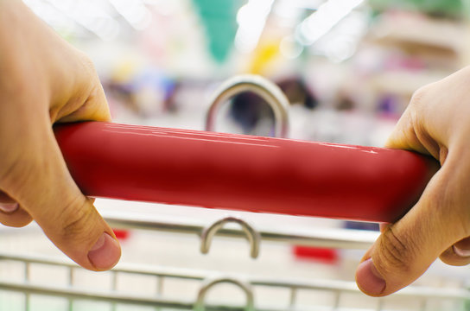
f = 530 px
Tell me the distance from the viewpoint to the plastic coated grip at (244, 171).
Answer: 24.5 cm, roughly.
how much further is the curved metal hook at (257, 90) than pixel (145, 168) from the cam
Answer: by 8.0 cm
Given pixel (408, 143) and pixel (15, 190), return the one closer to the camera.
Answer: Pixel (15, 190), I think.
